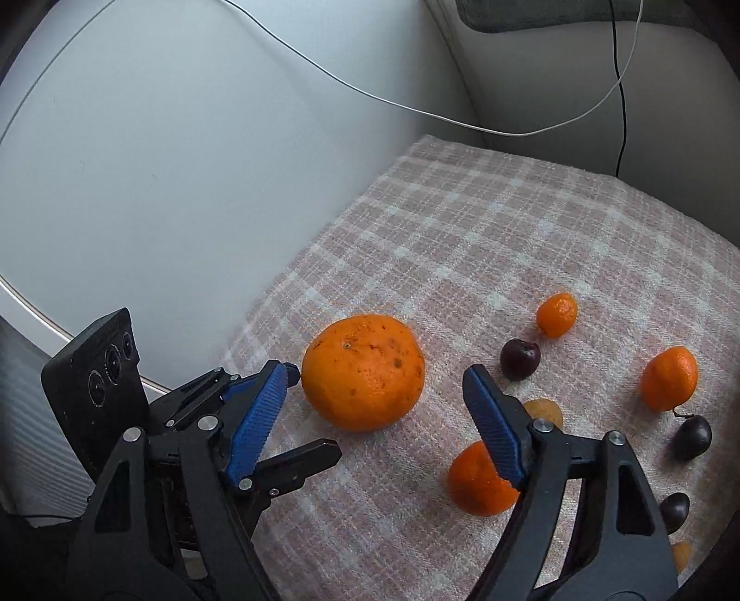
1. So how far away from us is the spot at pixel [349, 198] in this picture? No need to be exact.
about 33 cm
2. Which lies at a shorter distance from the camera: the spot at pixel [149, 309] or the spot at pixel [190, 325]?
the spot at pixel [149, 309]
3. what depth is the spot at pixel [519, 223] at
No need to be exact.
about 20 cm
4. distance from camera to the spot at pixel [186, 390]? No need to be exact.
about 18 cm
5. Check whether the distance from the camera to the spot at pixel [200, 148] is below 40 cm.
yes
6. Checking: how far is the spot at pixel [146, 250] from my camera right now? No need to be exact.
about 22 cm
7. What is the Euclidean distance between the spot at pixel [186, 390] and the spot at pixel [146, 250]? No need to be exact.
about 15 cm
